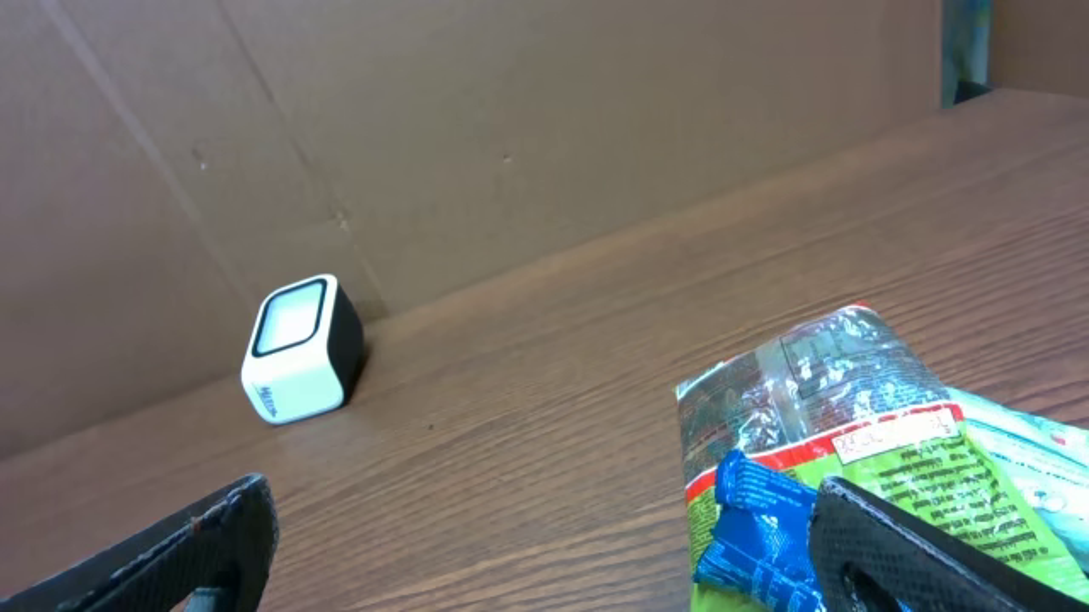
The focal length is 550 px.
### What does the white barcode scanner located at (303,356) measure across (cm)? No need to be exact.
11 centimetres

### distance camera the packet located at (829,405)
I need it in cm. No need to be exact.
26 centimetres

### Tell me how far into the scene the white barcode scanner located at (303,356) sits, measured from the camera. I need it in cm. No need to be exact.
49 centimetres

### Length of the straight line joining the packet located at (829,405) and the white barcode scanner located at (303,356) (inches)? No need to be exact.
16 inches

